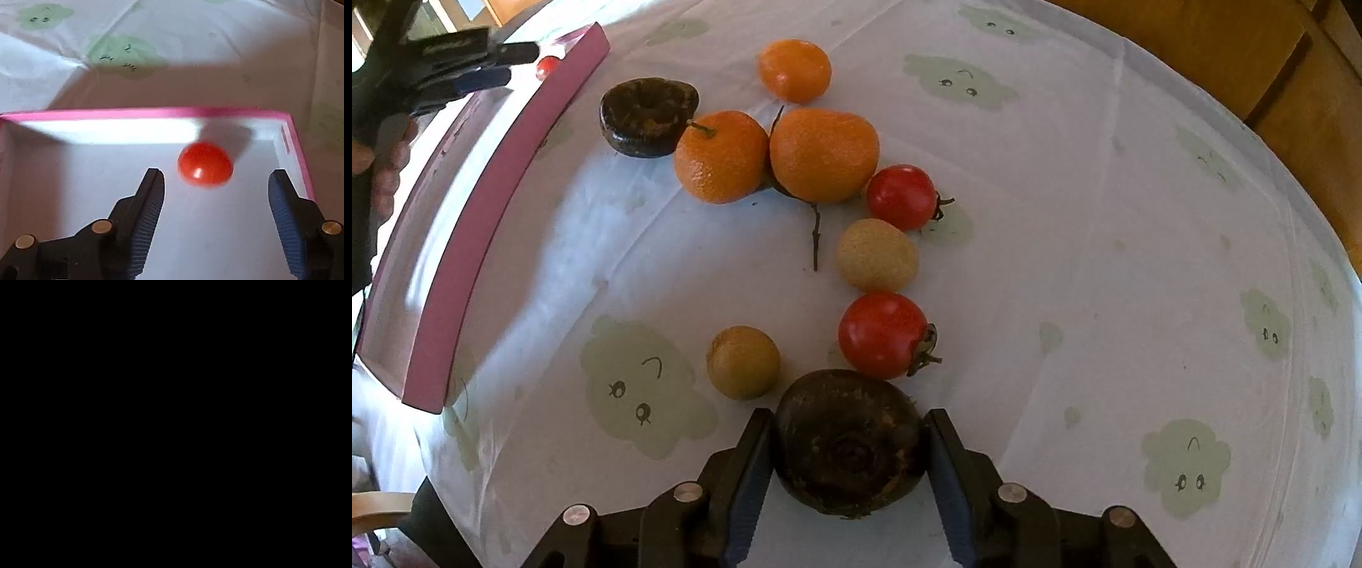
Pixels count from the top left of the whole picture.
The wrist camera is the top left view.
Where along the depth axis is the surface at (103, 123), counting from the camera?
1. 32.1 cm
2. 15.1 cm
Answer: 2
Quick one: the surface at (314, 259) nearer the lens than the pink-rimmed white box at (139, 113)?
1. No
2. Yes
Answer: 2
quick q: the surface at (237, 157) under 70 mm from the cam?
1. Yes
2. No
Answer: 2
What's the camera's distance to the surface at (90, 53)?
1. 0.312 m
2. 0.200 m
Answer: 2
